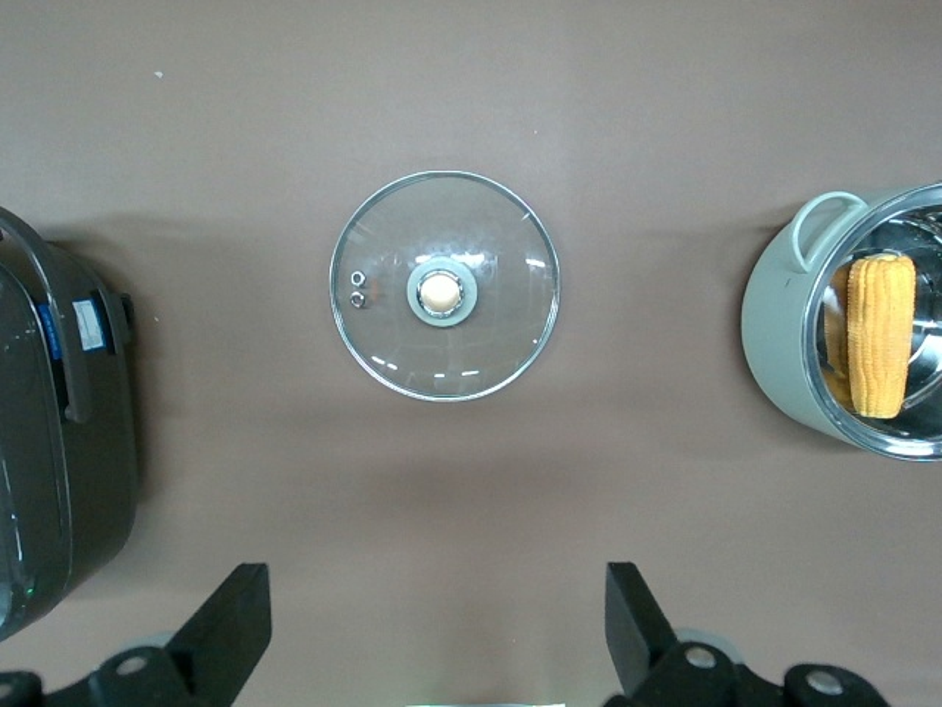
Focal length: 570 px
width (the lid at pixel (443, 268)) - 23.6 cm.
